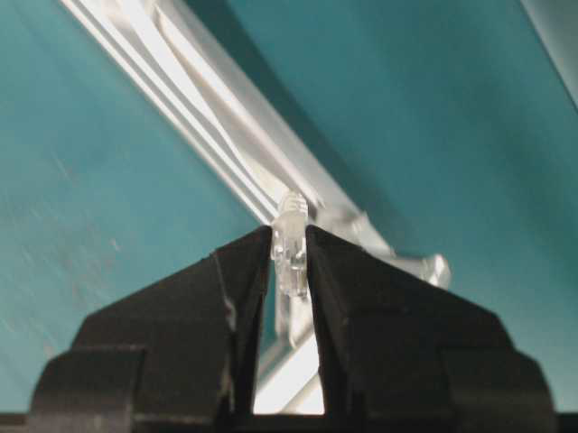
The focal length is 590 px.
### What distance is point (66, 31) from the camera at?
23.5 cm.

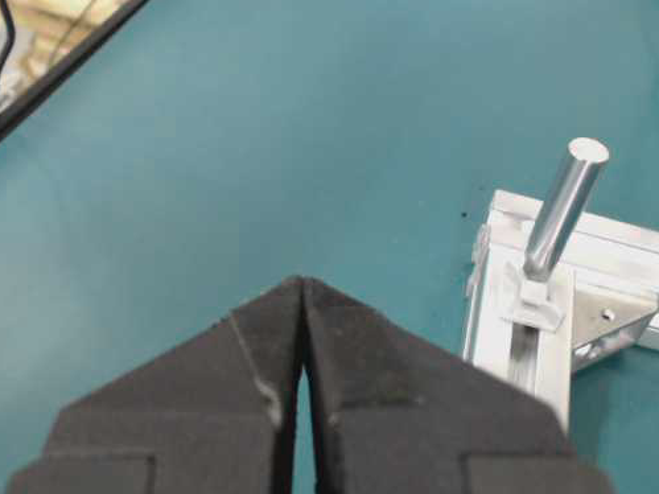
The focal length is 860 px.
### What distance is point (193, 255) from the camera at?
31.1 cm.

